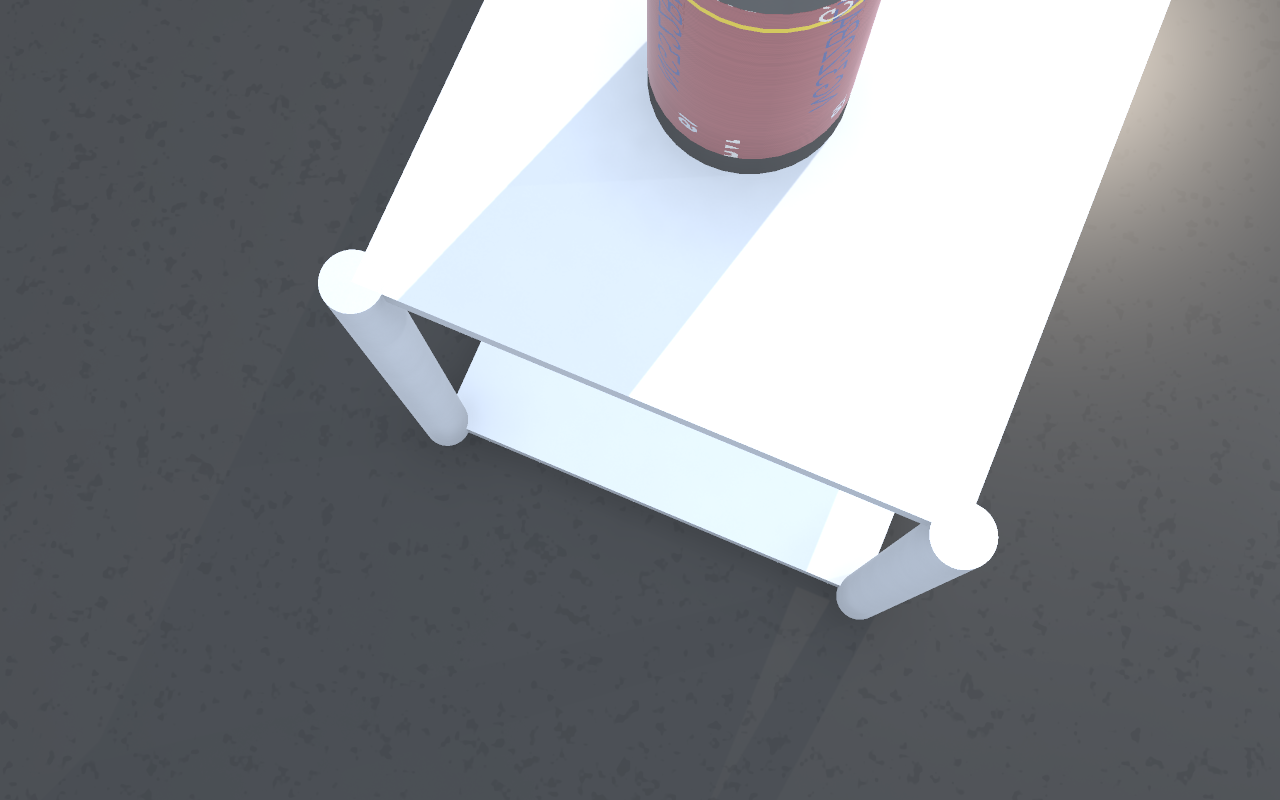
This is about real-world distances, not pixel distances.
The distance from pixel (619,459) to pixel (677,489) is 3 centimeters.
The range from the camera to pixel (619,459) is 77 centimeters.
The distance from the camera to pixel (1022,361) is 52 centimeters.
A straight line from pixel (708,473) to pixel (1065,331) would be 19 centimeters long.
The direct distance between pixel (1178,96) and pixel (1022,361) works out to 35 centimeters.
